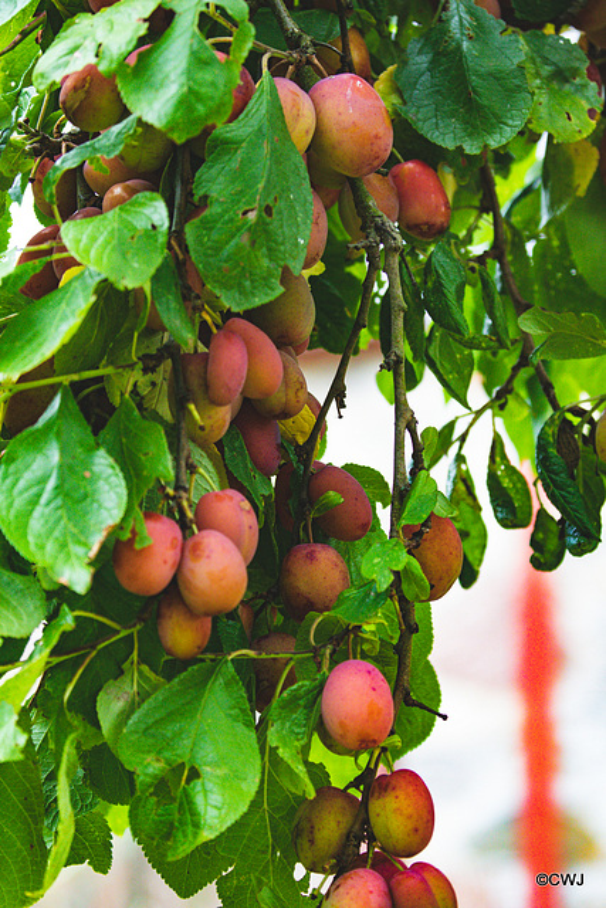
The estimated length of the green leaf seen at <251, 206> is 10.4 cm.
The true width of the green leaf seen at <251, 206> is 5.1 cm.
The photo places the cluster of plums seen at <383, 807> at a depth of 62.5 cm.
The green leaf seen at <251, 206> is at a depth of 59.2 cm.
